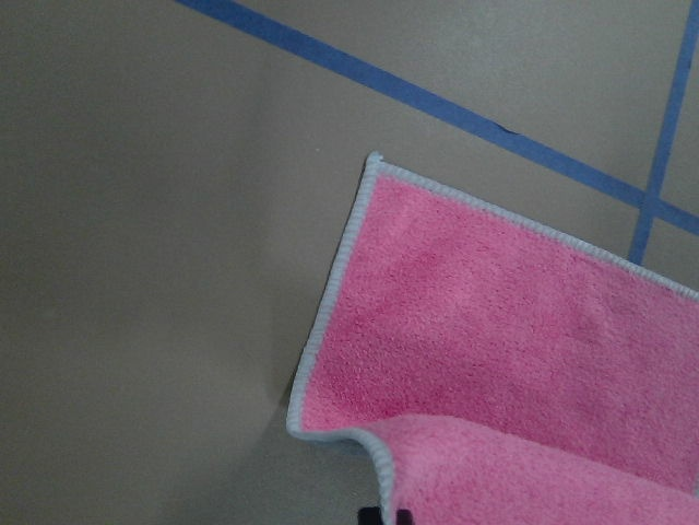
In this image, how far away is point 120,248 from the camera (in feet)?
0.674

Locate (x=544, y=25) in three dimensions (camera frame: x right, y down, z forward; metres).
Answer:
(0.099, -0.121, 0.257)

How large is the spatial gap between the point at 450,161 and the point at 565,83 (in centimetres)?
7.8

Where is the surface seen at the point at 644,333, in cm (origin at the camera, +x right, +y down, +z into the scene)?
(16.1, 3.7, 27.6)

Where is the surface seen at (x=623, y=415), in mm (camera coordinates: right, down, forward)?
(147, 81, 272)

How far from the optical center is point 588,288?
26.4 centimetres

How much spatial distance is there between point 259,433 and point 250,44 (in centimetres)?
16.8

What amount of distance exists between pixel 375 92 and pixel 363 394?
0.138 m

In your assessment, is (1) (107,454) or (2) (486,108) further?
(2) (486,108)

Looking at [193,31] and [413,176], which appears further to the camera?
[413,176]

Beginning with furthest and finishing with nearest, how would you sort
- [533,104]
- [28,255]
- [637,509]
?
[533,104] > [637,509] > [28,255]

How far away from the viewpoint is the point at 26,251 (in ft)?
0.643

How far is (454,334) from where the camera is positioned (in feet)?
0.798

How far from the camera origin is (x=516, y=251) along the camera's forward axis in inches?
9.89

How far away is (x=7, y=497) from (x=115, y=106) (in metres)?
0.160

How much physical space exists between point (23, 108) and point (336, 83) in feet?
0.414

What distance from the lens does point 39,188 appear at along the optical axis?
197mm

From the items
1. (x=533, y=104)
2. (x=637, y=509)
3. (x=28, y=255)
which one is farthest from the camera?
(x=533, y=104)

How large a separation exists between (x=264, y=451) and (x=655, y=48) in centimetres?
29.2

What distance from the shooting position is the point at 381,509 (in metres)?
0.163

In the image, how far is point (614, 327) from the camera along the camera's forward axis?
0.882 feet

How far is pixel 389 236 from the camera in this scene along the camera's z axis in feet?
0.763

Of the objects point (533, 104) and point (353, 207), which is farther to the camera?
point (533, 104)
